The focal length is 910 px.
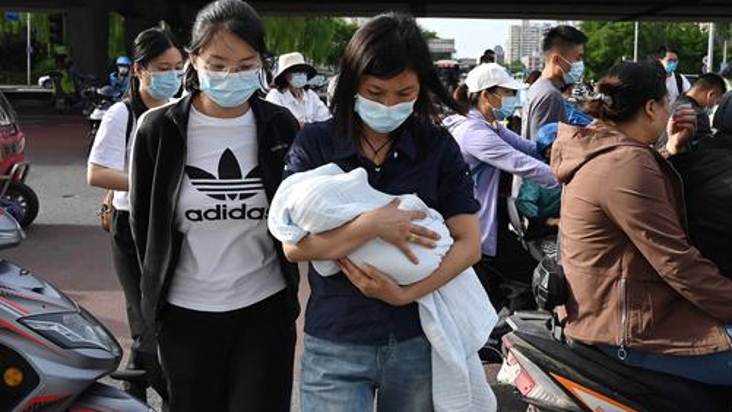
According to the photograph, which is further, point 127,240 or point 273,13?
point 273,13

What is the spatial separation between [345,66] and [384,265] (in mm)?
556

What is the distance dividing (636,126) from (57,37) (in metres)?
28.9

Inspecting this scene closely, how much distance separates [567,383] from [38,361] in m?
1.70

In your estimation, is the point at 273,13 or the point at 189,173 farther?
the point at 273,13

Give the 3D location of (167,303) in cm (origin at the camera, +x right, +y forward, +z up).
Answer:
(-60, 275, -29)

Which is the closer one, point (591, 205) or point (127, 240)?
point (591, 205)

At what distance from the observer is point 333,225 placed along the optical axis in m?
2.25

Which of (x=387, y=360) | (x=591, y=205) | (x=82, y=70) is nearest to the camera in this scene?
(x=387, y=360)

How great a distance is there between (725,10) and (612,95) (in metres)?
33.5

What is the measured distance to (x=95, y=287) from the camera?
700 cm

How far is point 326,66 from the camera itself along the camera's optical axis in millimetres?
79653

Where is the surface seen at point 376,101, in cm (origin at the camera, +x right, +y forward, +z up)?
(3, 240, 27)

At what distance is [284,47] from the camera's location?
55771 millimetres

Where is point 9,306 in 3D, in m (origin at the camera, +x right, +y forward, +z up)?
(-1.18, 2.99, -0.33)

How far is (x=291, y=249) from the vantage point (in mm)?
2338

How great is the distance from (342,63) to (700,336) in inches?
53.8

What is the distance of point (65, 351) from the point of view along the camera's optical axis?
2974 millimetres

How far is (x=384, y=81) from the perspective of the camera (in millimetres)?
2374

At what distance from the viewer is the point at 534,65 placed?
29.6m

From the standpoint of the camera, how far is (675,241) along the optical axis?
270 cm

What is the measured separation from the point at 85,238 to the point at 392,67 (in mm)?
7208

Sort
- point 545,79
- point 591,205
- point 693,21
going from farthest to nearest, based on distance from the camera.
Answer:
1. point 693,21
2. point 545,79
3. point 591,205
